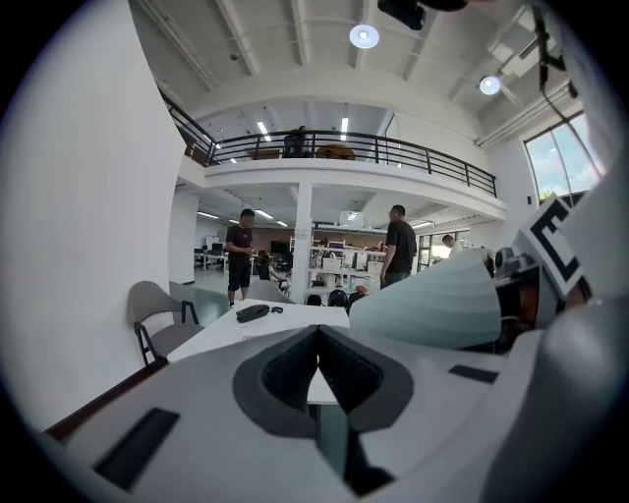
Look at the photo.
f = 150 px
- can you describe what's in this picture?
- a fisheye view past a gripper's dark jaws shows a white table with a dark case on it, a grey chair, and people standing around a high-ceilinged workspace with a balcony.
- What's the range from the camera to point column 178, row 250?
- approx. 3.28 m
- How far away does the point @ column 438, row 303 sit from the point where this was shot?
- approx. 0.08 m
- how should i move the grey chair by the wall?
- lift it by its frame or backrest
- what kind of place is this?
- it's a bright, open indoor workspace with white walls and a railed upper level.
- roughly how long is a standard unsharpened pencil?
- about 19 cm
